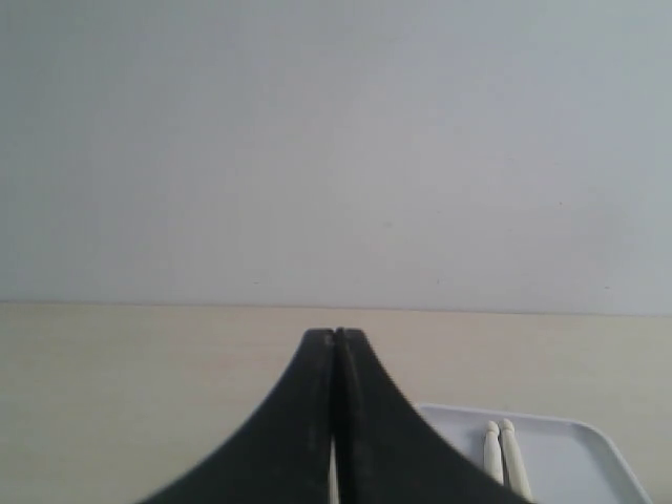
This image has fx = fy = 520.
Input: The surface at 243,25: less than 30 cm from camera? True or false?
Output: False
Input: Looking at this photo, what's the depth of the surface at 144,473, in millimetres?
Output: 414 mm from the camera.
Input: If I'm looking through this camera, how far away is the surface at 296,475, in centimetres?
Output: 6.4 cm or so.
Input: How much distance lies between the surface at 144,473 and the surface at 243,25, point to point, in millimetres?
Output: 455 mm
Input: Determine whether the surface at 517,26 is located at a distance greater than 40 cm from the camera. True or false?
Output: True
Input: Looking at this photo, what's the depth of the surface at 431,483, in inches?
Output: Looks like 2.5 in.
